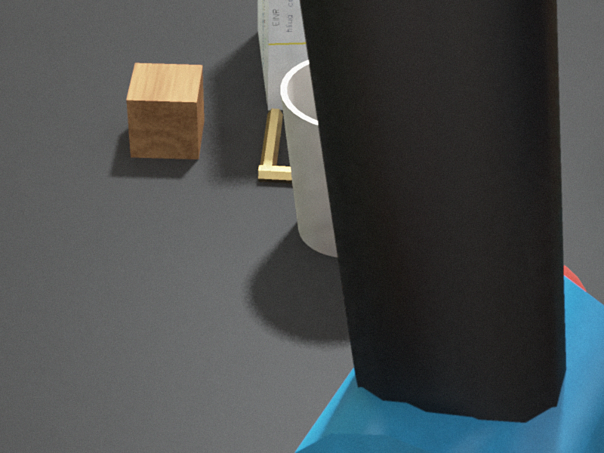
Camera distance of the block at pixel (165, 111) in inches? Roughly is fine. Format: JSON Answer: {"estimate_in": 28}
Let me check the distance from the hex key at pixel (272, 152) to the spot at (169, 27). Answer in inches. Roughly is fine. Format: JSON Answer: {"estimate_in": 7}
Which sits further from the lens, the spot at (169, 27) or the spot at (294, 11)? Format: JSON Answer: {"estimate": "spot at (169, 27)"}
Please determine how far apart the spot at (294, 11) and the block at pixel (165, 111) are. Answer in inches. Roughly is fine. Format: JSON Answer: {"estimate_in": 4}
